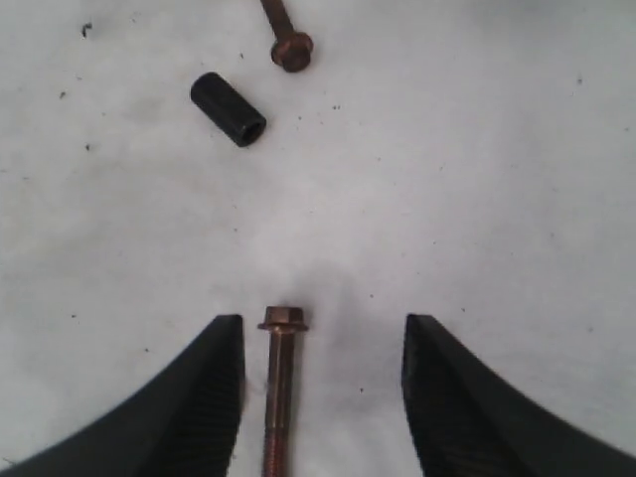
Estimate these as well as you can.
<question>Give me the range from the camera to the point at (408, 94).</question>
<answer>22.5 centimeters.</answer>
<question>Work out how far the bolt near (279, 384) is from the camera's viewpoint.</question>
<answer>19.0 centimeters.</answer>
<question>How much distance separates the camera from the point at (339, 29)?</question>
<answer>23.8 centimeters.</answer>
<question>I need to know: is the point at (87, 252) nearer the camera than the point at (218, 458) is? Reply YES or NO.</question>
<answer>NO.</answer>
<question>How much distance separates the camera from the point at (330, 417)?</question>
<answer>19.3 centimeters.</answer>
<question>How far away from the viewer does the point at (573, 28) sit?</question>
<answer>22.6 centimeters.</answer>
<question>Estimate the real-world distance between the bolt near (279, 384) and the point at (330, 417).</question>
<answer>2.4 centimeters.</answer>
